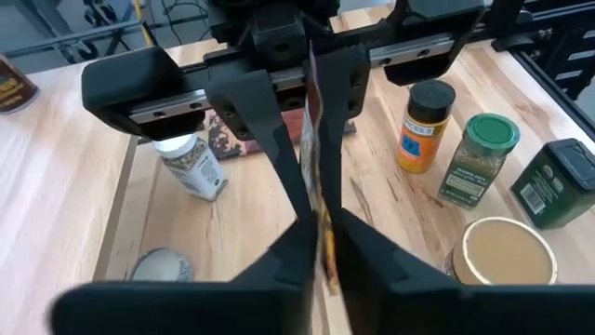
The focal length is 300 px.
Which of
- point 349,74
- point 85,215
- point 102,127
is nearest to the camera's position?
point 349,74

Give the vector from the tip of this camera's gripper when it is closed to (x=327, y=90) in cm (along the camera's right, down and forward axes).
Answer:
(0.2, -5.4, 2.1)

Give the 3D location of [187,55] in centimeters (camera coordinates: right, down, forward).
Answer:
(-23.1, -23.6, 61.5)

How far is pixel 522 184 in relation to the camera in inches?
12.94

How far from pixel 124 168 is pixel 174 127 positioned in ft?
0.36

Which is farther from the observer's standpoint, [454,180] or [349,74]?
[454,180]

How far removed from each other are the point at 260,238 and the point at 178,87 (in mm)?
240

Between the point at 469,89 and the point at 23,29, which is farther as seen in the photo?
the point at 23,29

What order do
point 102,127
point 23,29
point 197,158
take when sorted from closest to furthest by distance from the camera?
point 102,127, point 197,158, point 23,29

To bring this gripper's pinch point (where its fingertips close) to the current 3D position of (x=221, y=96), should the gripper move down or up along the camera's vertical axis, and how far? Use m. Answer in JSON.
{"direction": "up", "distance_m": 0.051}

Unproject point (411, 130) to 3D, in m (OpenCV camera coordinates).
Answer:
(0.122, -0.044, 0.330)

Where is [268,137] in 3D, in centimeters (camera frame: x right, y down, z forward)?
(-1.4, -1.5, 13.3)

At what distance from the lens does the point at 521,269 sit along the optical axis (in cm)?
20.2

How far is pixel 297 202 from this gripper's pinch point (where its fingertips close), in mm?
23

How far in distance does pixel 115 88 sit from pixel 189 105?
0.110 feet

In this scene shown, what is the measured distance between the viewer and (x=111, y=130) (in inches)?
11.26

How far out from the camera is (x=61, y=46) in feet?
7.05

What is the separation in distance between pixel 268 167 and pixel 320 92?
0.967 ft

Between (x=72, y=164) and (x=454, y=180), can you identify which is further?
(x=454, y=180)

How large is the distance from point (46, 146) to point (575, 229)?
0.54 m

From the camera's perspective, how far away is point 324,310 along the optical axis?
303mm

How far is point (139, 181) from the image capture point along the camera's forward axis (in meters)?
0.44

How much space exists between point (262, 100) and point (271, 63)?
2.6 cm

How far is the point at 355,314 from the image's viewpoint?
8.0 centimetres

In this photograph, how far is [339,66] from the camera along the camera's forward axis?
0.13m

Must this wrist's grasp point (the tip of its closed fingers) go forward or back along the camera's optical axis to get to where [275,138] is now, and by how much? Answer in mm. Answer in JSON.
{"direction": "forward", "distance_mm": 23}

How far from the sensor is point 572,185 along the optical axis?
265mm
